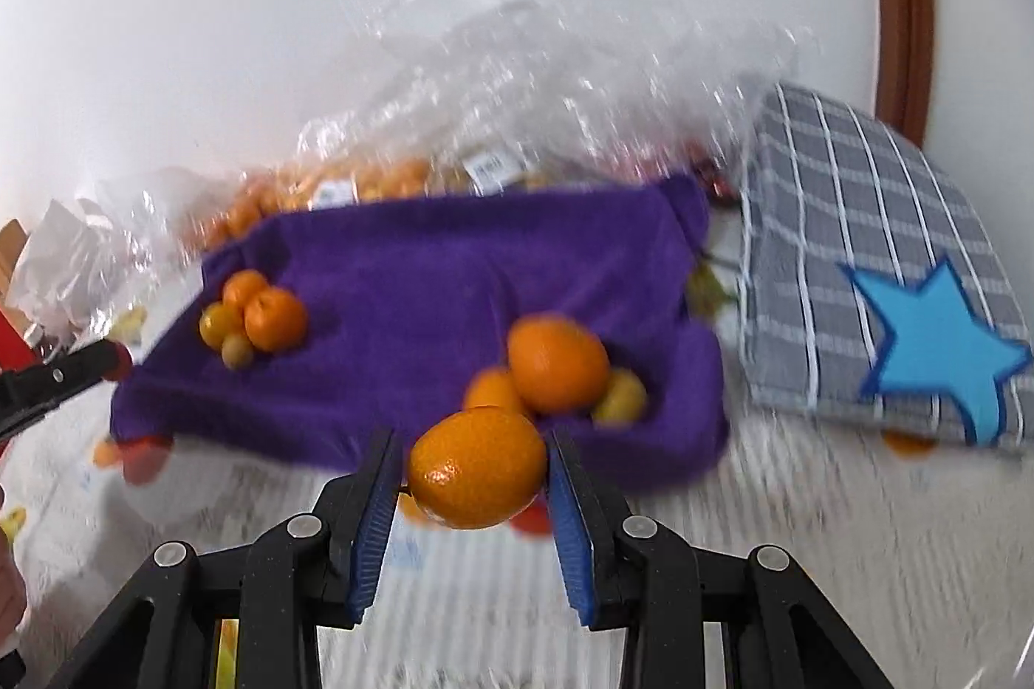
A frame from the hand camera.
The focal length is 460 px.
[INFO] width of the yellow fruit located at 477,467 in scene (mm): 34
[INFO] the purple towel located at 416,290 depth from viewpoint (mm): 304
